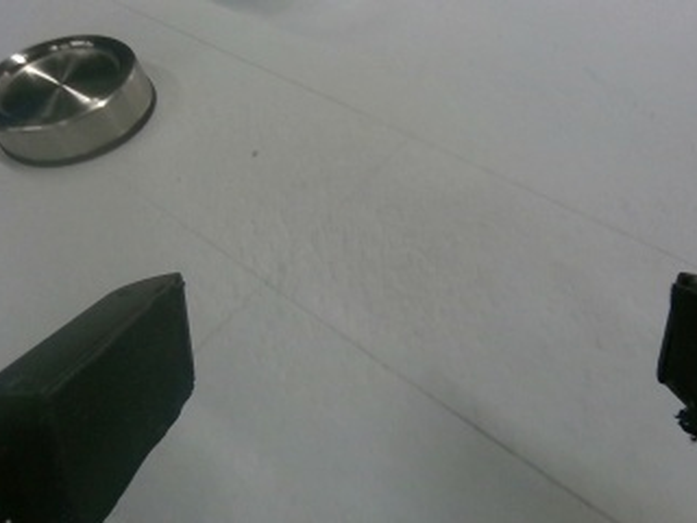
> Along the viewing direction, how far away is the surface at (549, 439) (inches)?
5.3 inches from the camera.
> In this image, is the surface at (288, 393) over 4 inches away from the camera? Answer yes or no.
yes
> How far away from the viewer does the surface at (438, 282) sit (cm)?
Looks like 16.9 centimetres.
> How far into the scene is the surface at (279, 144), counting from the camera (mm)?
The depth is 216 millimetres.
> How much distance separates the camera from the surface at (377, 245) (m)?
Roughly 0.180 metres.
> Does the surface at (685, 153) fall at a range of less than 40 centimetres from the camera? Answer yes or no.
yes
